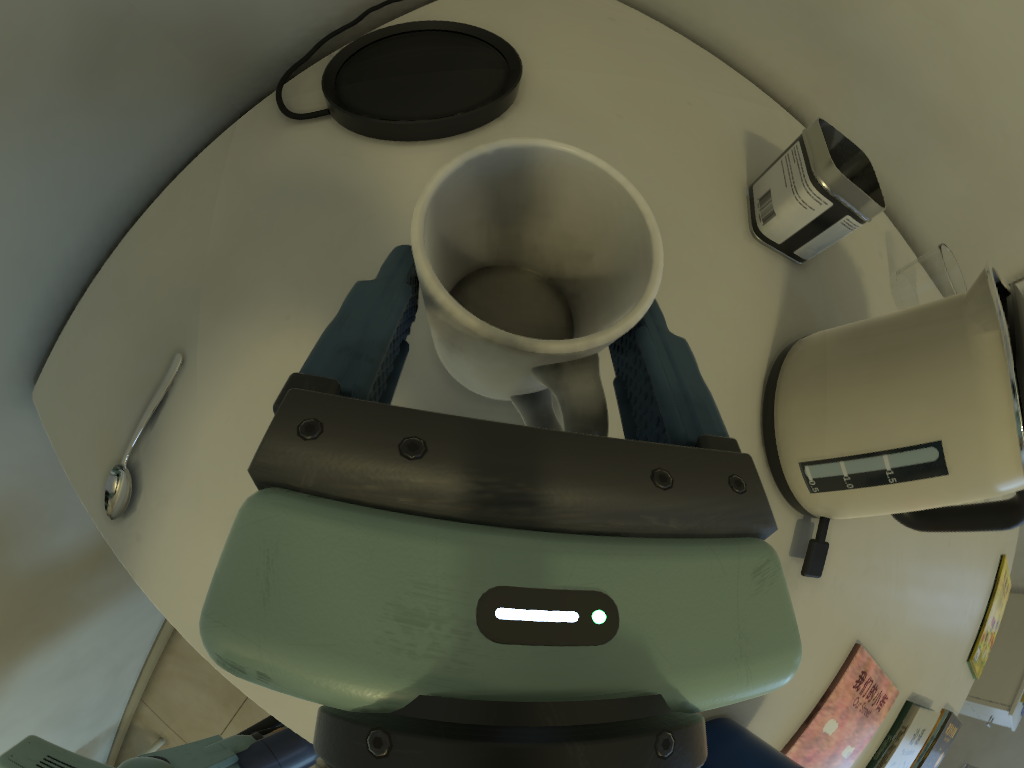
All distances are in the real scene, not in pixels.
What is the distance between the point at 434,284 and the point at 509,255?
102 millimetres

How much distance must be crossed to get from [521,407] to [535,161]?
10.3 cm

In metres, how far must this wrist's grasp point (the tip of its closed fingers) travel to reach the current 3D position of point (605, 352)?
0.124

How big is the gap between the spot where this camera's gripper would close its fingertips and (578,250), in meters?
0.042

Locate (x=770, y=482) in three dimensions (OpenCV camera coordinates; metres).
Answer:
(0.199, 0.076, 0.258)

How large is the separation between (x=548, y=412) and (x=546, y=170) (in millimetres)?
100

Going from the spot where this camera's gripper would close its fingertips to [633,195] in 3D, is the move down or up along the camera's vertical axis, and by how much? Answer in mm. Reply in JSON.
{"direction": "up", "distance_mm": 31}

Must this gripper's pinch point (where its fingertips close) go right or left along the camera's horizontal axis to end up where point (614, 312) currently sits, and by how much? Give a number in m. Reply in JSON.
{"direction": "right", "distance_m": 0.034}

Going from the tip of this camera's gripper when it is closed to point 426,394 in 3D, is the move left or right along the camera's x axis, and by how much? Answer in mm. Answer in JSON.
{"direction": "left", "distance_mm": 55}

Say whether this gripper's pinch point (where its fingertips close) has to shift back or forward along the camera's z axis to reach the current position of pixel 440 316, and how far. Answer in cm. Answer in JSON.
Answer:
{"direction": "back", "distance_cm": 3.4}

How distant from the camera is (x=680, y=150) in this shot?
1.024 feet

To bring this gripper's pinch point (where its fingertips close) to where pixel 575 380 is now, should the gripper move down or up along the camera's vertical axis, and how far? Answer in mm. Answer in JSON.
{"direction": "down", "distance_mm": 32}

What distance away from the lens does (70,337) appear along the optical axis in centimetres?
20.0

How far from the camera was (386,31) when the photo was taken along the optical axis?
279mm

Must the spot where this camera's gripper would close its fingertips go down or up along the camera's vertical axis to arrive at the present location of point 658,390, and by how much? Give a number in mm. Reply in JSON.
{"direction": "down", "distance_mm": 35}

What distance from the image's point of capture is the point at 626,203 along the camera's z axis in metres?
0.127

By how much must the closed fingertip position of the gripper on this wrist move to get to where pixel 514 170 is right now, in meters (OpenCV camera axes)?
(-0.003, -0.046, -0.016)

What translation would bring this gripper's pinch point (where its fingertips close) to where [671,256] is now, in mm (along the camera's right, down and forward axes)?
(119, -65, 133)

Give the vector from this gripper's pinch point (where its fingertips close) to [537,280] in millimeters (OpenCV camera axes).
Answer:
(10, -21, 57)

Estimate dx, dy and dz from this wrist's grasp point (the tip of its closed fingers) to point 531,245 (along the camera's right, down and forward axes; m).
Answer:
(0.006, -0.033, 0.036)
